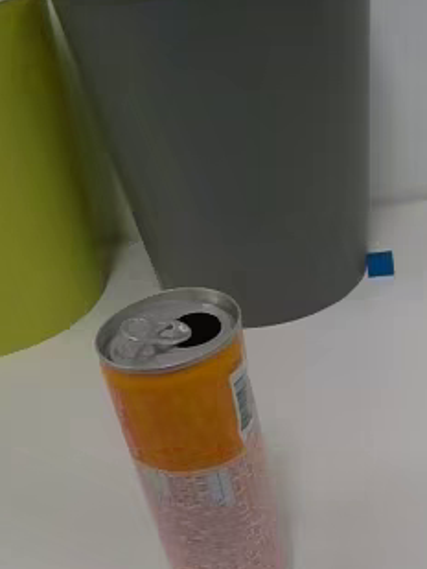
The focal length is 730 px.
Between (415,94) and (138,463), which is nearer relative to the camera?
(138,463)

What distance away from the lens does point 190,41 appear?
390 millimetres

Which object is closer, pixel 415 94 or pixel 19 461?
pixel 19 461

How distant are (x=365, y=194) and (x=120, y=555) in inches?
11.70

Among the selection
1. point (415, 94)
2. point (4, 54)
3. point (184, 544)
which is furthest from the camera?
point (415, 94)

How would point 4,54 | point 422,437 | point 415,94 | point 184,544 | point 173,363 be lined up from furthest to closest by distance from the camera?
point 415,94 → point 4,54 → point 422,437 → point 184,544 → point 173,363

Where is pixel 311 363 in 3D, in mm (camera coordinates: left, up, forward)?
(-61, -49, 445)

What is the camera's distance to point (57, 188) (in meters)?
0.513

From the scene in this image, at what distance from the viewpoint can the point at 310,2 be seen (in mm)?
393

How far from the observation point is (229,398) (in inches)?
9.70

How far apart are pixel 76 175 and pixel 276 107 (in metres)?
0.185

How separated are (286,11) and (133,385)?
0.241 m

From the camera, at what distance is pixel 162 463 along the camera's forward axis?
253 millimetres

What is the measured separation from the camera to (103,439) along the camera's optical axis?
0.418 metres

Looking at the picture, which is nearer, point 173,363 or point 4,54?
point 173,363

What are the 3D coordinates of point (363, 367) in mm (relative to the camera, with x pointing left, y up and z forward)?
(-89, -50, 431)

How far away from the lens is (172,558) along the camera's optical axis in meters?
0.288

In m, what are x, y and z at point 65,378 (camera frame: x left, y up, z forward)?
(0.099, -0.064, 0.483)

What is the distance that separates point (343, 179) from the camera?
1.538 ft

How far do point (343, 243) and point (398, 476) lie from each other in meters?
0.186

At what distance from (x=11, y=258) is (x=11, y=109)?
10.0 cm

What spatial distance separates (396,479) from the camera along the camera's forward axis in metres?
0.346

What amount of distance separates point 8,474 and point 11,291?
0.147 meters
